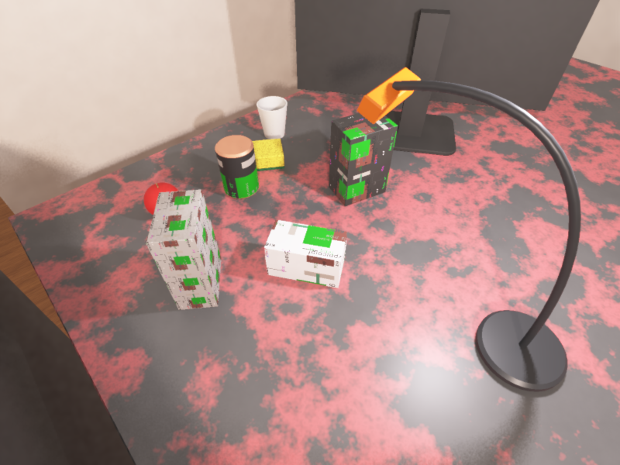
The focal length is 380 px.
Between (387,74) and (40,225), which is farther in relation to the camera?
(387,74)

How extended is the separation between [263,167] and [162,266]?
38.5cm

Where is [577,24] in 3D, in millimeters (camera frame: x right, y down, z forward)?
(507, -394, 710)

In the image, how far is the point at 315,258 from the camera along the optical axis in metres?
0.583

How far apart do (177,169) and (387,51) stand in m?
0.529

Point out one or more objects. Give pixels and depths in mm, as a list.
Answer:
- can (237, 166): 715 mm
- box (360, 157): 687 mm
- monitor (439, 49): 764 mm
- cup (273, 118): 875 mm

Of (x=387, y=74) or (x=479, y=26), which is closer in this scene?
(x=479, y=26)

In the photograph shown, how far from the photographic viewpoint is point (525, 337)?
522 mm

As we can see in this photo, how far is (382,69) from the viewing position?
841mm

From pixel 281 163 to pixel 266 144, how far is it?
0.060 metres

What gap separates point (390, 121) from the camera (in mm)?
684

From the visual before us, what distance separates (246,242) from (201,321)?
0.559 ft

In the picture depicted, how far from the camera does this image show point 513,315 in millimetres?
571

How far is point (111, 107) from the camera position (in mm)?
1003

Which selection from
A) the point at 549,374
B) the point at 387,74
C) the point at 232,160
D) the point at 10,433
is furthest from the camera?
the point at 387,74

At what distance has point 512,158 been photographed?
870mm

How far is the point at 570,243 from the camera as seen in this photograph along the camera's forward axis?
0.399 metres

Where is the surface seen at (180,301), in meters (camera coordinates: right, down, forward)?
(-0.201, 0.108, 0.584)
